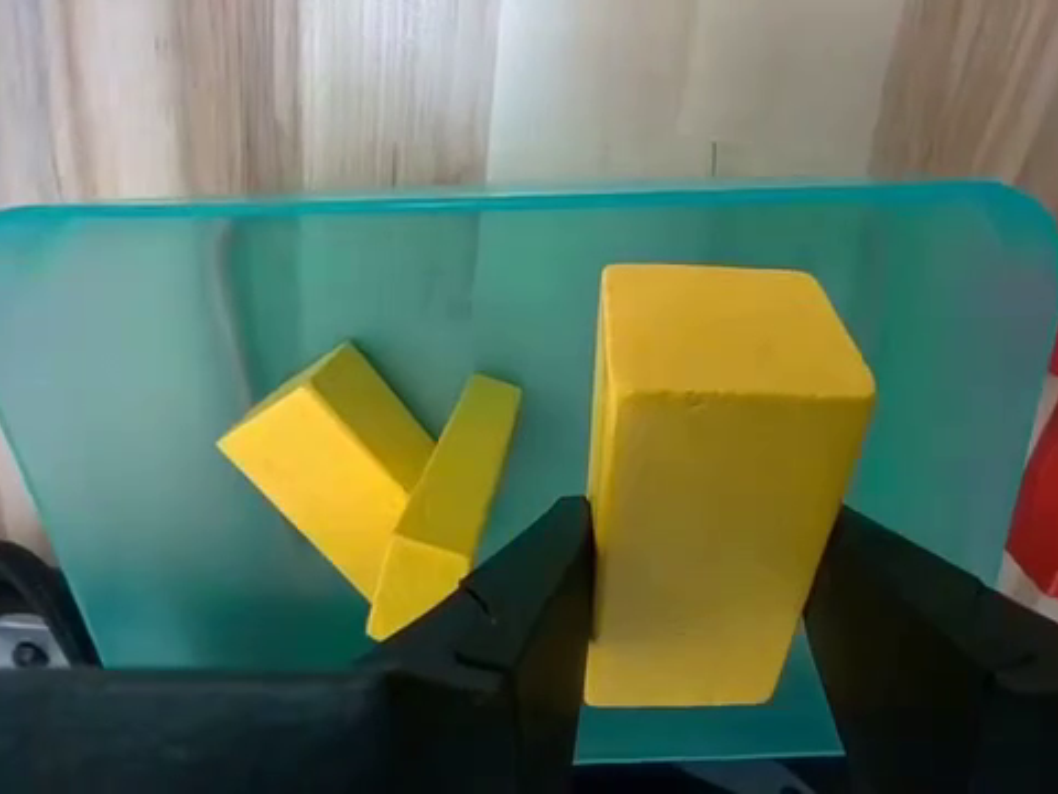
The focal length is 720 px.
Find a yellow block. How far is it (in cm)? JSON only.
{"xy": [724, 462], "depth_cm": 7.8}
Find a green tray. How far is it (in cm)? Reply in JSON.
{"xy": [109, 351], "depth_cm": 18.8}
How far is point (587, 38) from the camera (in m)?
0.16
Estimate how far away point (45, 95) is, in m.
0.16
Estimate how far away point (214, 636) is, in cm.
22.3
